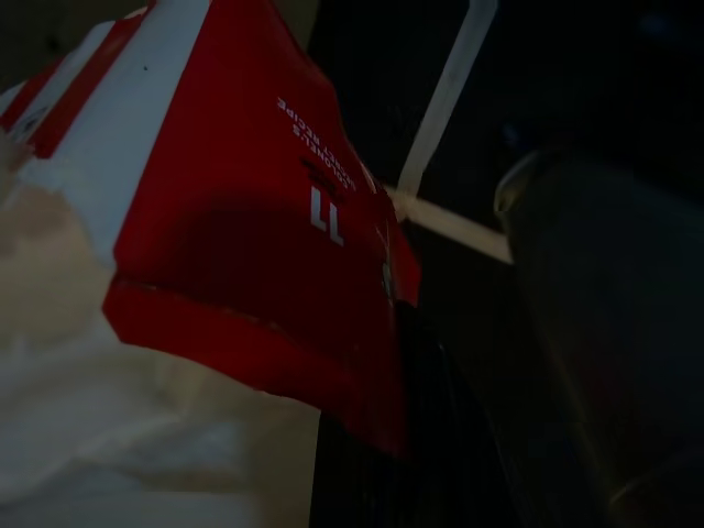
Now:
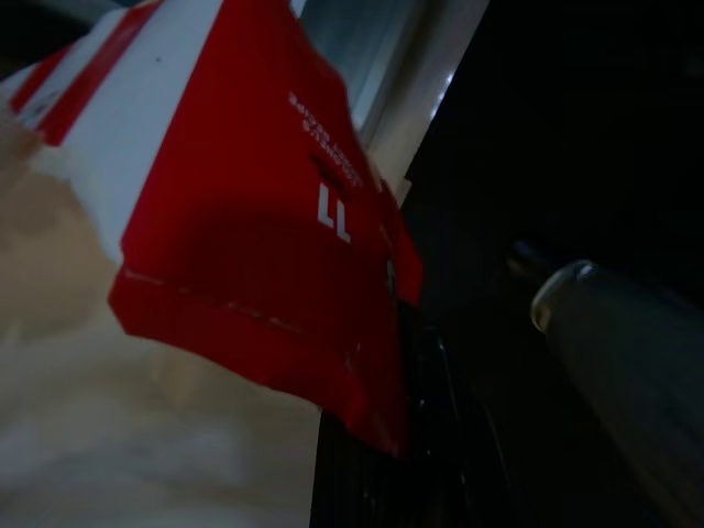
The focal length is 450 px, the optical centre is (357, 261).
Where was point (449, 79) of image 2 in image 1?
out of view
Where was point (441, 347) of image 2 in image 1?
on the gripper
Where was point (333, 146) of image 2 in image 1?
on the gripper
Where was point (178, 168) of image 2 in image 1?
on the gripper
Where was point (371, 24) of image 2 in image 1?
out of view
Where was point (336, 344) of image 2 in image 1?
on the gripper
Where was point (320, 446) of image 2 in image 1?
on the gripper
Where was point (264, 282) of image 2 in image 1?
on the gripper
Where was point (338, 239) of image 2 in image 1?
on the gripper
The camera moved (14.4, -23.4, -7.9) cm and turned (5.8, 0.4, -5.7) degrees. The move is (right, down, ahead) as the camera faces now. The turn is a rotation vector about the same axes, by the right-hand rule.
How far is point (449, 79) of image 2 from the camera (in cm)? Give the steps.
In image 1: out of view, so can't triangulate
Depth ~ 57.5 cm
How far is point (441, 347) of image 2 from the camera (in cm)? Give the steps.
In image 1: it moves with the camera, so can't triangulate
Depth ~ 7.9 cm
